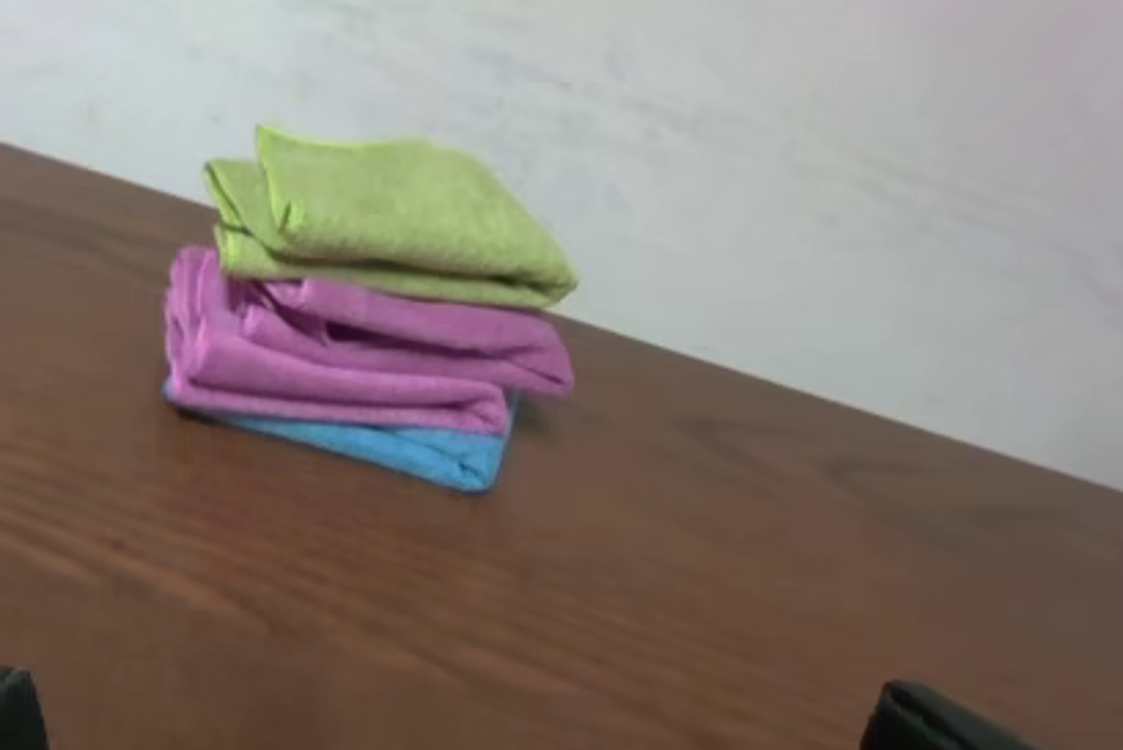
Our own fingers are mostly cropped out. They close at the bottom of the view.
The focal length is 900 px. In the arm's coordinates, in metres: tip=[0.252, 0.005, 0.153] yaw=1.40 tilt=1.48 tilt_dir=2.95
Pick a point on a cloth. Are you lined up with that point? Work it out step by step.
Cloth: pixel (388, 212)
Spot straight below the gripper: below the picture
Error right in the picture ~ -0.009 m
Error up in the picture ~ 0.313 m
Picture right, in the arm's axes = (cos(yaw), sin(yaw)) = (cos(1.40), sin(1.40)) = (0.170, 0.985)
Picture up, in the arm's axes = (-sin(yaw), cos(yaw)) = (-0.985, 0.170)
Move = error right * picture right + error up * picture up = -0.009 * (0.170, 0.985) + 0.313 * (-0.985, 0.170) = (-0.310, 0.044) m
Target = tip + move = (0.252, 0.005) + (-0.310, 0.044) = (-0.058, 0.049) m
Length of the move = sqrt((-0.310)**2 + 0.044**2) = 0.313 m
Lined up (within 0.02 m)? 0.313 >= 0.02, so no
